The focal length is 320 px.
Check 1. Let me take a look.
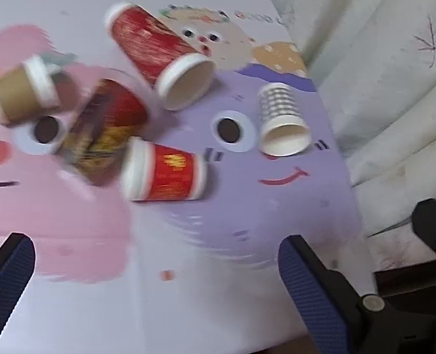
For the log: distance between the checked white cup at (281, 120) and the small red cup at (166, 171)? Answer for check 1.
~193 mm.
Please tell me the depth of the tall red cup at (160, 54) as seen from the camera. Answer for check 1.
~384 mm.
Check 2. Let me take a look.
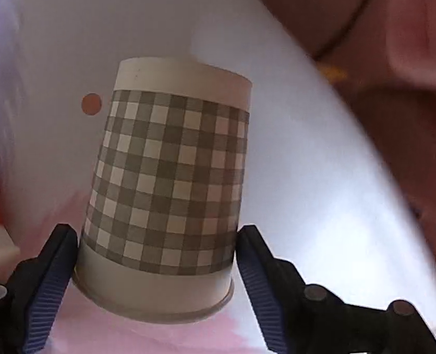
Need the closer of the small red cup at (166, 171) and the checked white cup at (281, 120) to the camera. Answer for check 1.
The small red cup.
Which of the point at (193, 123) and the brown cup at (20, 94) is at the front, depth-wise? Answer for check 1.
The brown cup at (20, 94).
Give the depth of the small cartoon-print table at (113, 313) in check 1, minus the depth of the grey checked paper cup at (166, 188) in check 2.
230 mm.
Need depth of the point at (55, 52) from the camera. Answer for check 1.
~422 mm.
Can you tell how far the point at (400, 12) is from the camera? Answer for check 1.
~386 mm.
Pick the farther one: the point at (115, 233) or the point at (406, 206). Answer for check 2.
The point at (406, 206).
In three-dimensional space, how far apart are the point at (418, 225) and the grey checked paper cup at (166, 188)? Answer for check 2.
~178 mm.
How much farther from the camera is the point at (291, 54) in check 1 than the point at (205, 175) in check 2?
505 mm.
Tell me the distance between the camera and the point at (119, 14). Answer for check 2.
~167 mm.
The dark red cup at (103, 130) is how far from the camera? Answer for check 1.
~321 mm.
